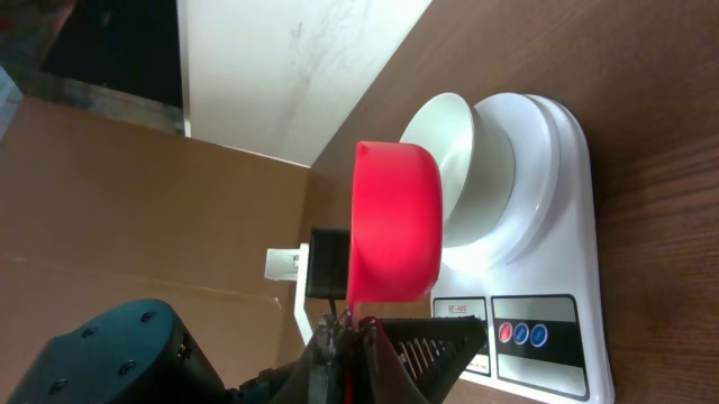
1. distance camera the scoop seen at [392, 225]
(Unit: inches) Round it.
4 inches or so.
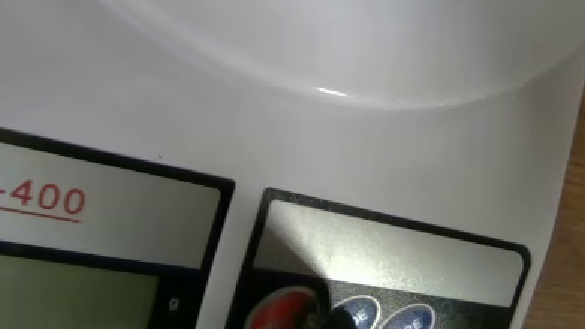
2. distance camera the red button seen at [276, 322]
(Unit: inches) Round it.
4 inches or so.
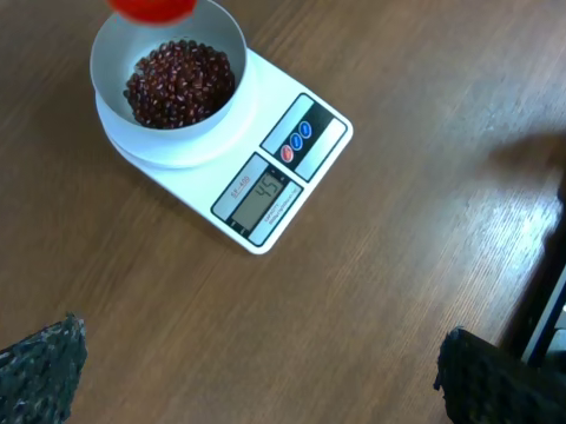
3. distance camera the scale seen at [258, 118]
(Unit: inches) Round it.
14 inches or so.
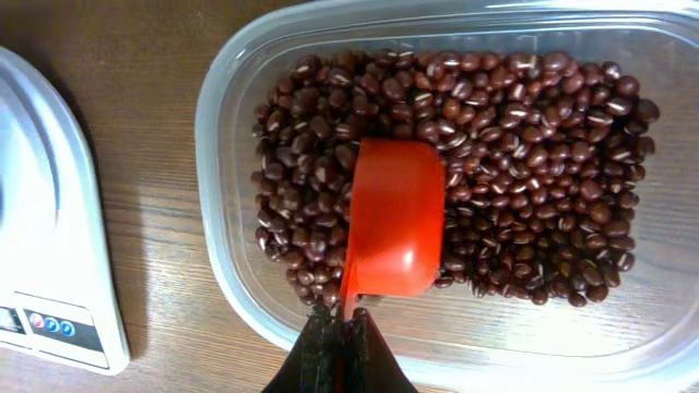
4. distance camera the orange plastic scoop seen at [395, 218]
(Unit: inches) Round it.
4 inches or so.
